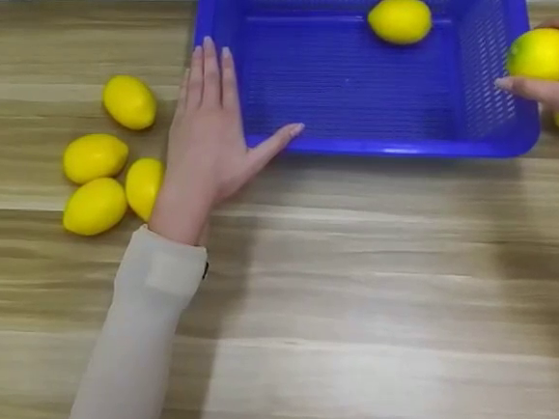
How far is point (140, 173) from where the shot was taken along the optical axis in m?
0.559

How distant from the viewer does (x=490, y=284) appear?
567 millimetres

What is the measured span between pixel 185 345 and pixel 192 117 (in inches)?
9.74

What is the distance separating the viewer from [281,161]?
1.955 feet

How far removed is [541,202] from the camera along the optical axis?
595 millimetres

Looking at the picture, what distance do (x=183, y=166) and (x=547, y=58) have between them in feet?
1.061

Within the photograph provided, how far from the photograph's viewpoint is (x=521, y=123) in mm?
512

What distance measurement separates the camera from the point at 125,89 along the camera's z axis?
1.920ft

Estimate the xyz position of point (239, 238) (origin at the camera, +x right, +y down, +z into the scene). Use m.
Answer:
(-0.047, 0.032, 0.578)

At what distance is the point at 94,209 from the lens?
54.5cm

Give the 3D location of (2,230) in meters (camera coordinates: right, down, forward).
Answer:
(-0.329, 0.024, 0.579)

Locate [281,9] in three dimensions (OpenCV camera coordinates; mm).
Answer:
(2, -264, 650)

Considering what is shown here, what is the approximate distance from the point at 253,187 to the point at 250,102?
114 millimetres

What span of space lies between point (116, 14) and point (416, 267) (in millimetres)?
517

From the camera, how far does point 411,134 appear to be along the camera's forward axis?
606 mm

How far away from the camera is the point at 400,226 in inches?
22.99

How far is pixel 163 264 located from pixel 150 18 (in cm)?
41.5

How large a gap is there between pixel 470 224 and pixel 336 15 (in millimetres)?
311
